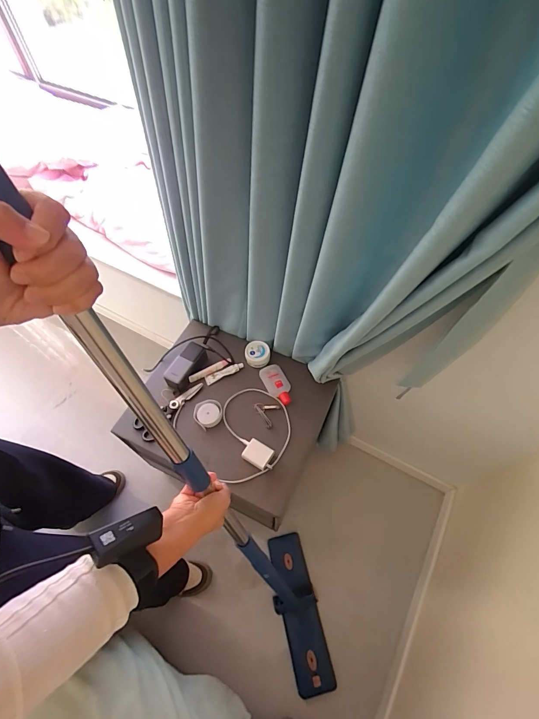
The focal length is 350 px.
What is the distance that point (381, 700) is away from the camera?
2.905ft

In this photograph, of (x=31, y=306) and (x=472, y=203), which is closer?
(x=31, y=306)

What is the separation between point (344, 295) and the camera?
693 mm

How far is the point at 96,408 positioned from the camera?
1.393 metres

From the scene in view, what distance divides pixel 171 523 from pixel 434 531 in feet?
3.438

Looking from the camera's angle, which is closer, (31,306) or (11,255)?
(11,255)

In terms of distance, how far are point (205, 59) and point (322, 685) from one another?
54.25 inches

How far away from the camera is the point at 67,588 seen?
29.8cm

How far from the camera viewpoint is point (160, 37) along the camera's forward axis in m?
0.425

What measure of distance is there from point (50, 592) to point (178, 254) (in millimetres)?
694

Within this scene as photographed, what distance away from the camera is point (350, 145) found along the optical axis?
435 mm

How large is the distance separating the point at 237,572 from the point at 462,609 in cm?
127.7

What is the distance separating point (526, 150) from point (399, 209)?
200 mm

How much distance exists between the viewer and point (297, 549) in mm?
1094

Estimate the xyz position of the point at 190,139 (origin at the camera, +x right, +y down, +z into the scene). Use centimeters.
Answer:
(-11.8, -32.5, 53.5)

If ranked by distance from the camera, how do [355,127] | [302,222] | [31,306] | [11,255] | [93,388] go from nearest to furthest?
[11,255]
[31,306]
[355,127]
[302,222]
[93,388]

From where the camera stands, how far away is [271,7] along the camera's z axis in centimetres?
36.4

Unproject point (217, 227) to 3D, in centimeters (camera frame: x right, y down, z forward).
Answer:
(-10.6, -26.6, 72.1)

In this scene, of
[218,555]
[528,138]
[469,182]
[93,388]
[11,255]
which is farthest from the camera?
[218,555]

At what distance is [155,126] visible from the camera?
21.28 inches

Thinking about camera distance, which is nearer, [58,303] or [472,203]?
[58,303]

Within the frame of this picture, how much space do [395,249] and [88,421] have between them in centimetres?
128.4

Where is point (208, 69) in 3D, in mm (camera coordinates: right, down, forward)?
(-79, -373, 471)
